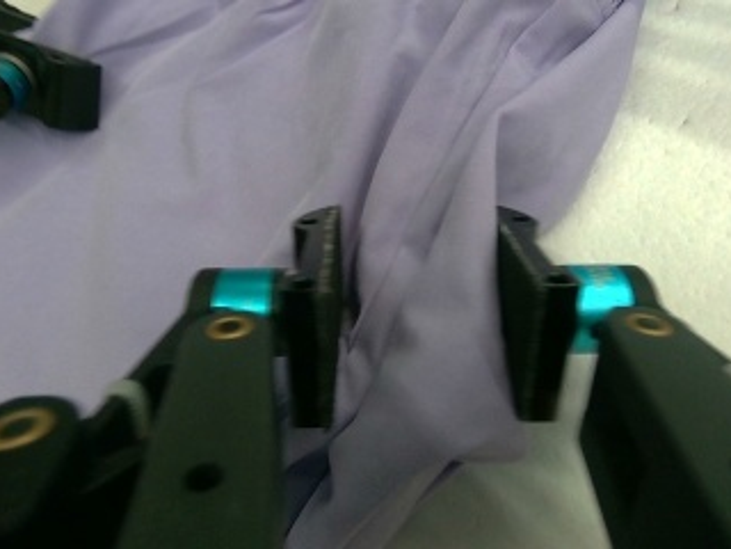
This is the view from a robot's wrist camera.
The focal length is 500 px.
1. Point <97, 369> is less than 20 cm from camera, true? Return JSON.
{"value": true}
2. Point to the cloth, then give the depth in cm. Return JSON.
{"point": [231, 149], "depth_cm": 13.9}
